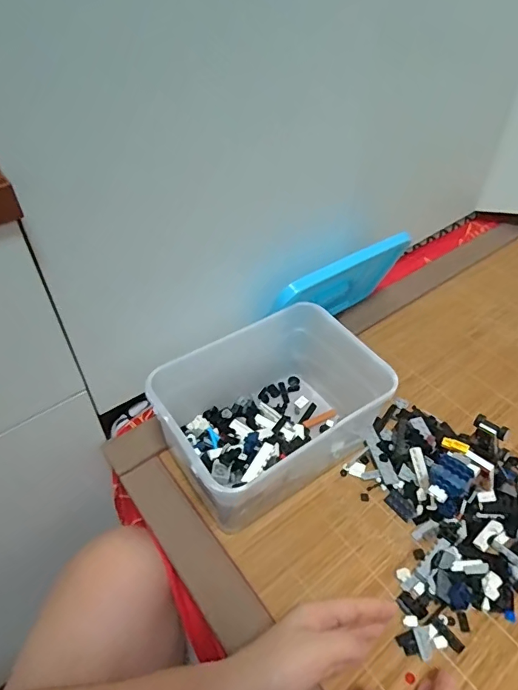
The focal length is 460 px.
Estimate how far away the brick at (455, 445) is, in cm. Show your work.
Edges: (441, 441), (469, 450)
Physical span ≈ 3.0 cm
Span in pixels = √((469 - 441)² + (450 - 441)²) = 29 px
Distance from the camera = focal length · physical span / span in pixels = 460 · 3.0 / 29 = 47.6 cm
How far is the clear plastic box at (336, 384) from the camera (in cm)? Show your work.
Edges: (181, 466), (363, 342)
Physical span ≈ 23.1 cm
Span in pixels = √((363 - 181)² + (466 - 342)²) = 220 px
Distance from the camera = focal length · physical span / span in pixels = 460 · 23.1 / 220 = 48.3 cm
